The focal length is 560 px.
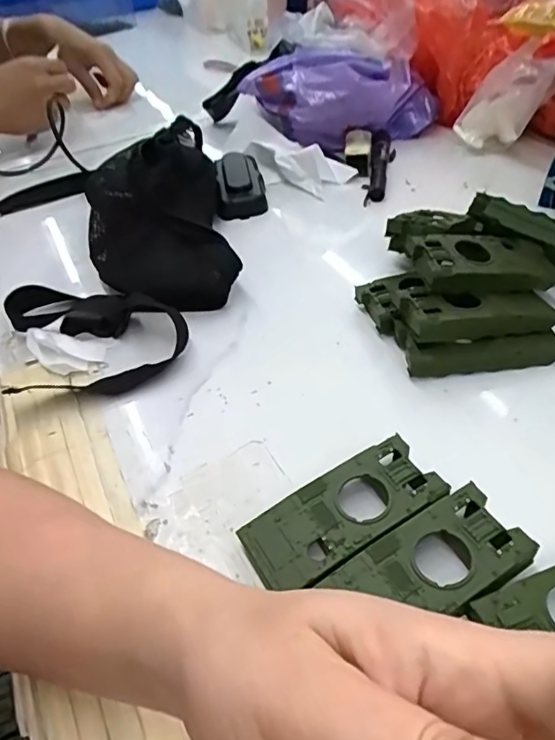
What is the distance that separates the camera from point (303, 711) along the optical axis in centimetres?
12.0

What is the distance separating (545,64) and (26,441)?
0.529 metres

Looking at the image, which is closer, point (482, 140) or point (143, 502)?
point (143, 502)

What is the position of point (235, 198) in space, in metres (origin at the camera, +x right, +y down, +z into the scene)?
(-0.041, -0.169, 0.548)

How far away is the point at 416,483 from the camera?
29.3 cm

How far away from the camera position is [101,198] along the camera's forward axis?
0.502 meters

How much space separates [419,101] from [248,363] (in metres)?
0.428

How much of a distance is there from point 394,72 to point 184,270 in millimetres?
364

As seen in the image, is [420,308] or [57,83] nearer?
[420,308]

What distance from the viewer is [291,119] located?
2.024ft

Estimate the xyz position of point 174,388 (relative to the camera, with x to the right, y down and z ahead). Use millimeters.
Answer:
(-72, 13, 387)

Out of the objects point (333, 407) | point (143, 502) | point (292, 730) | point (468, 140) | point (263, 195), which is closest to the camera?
point (292, 730)

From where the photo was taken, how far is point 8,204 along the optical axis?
58.6 centimetres

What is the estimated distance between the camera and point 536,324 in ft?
1.219

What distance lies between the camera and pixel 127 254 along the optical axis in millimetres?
465

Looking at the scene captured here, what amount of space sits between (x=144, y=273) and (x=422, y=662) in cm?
37.9

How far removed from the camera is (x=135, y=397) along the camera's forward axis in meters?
0.385

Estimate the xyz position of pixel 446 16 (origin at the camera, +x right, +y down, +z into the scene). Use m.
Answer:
(0.178, -0.373, 0.587)

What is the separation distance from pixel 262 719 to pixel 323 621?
0.028m

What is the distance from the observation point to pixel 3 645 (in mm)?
228

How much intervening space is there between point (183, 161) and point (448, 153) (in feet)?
1.040

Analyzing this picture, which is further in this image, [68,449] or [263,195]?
[263,195]

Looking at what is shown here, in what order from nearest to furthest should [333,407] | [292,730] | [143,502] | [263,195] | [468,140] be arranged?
[292,730]
[143,502]
[333,407]
[263,195]
[468,140]
